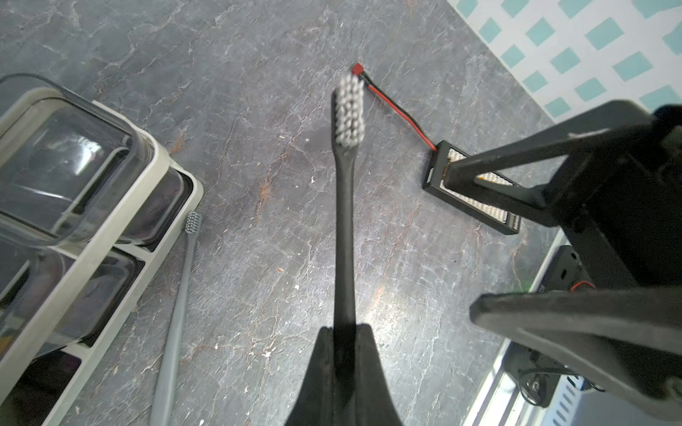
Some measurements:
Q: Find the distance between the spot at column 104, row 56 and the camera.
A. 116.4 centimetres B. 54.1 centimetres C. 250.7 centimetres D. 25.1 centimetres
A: D
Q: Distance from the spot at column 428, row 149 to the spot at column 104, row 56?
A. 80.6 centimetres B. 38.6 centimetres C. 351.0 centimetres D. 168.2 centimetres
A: B
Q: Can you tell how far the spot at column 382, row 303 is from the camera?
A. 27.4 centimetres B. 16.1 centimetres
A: A
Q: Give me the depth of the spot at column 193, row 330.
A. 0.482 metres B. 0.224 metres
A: B
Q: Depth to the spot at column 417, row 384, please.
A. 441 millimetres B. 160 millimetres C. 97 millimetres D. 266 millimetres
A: D
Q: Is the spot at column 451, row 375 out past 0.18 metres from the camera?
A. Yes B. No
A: A
